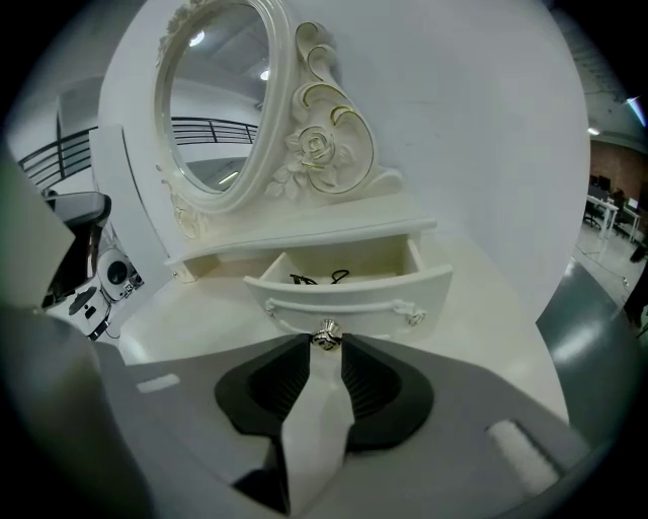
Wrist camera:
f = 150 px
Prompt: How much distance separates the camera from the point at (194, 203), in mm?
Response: 346 millimetres

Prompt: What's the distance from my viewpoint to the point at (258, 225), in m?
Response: 0.327 metres

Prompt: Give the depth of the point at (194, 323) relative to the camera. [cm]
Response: 21.8 centimetres

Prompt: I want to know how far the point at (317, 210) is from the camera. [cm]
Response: 26.8 centimetres

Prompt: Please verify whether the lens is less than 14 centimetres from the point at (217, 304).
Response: no

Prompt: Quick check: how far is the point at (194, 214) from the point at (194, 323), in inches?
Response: 13.8 inches

